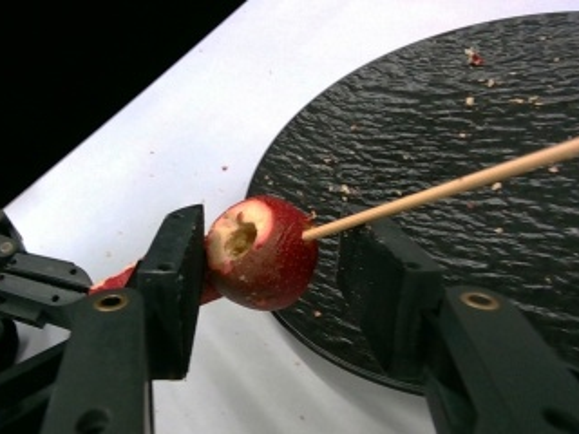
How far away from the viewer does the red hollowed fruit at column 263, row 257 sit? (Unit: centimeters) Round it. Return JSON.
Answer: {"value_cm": 9}
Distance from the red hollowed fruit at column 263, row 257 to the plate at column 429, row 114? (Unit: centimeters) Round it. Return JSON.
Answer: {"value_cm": 17}
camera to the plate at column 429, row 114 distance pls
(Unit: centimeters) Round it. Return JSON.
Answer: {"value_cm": 21}
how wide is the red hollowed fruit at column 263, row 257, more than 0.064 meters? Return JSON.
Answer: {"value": false}
